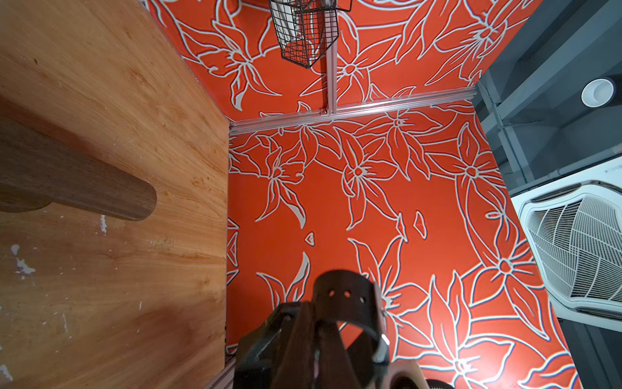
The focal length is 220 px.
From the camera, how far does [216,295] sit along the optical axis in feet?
1.922

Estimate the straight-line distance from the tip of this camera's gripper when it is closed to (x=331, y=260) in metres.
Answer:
0.643

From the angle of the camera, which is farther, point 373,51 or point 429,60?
point 429,60

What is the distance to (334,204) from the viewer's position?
0.772 metres

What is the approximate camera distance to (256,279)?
0.717 metres

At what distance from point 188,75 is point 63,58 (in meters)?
0.325

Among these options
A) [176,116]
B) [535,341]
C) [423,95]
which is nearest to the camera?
[176,116]

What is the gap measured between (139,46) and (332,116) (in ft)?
2.011

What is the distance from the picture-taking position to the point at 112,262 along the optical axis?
31.8 cm

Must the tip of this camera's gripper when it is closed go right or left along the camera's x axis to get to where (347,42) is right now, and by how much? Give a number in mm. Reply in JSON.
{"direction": "right", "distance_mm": 93}

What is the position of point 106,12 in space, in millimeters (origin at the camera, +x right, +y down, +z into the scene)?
(-349, -275, 363)

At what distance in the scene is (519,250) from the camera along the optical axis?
0.666 meters

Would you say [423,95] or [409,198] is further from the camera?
[423,95]

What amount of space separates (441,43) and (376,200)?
0.487 metres

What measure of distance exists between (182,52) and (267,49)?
0.220 meters

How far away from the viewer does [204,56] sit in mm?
590

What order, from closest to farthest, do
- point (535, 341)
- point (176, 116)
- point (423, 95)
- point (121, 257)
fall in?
point (121, 257) < point (176, 116) < point (535, 341) < point (423, 95)

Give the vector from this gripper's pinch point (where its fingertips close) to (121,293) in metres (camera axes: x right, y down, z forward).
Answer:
(-0.289, 0.097, 0.231)

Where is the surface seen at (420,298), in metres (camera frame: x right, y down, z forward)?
(0.313, 0.306, 0.646)

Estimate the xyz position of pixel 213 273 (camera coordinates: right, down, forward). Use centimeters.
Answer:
(-27.2, 21.2, 58.2)

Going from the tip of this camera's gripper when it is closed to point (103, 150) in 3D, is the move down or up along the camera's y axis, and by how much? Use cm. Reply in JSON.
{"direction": "up", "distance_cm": 10.3}

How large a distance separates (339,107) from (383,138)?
7.97 inches

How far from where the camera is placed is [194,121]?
591 mm

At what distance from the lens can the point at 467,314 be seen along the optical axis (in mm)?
621

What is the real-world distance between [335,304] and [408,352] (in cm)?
69.2

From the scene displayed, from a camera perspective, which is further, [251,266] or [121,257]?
[251,266]

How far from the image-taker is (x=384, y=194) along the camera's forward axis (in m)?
0.765
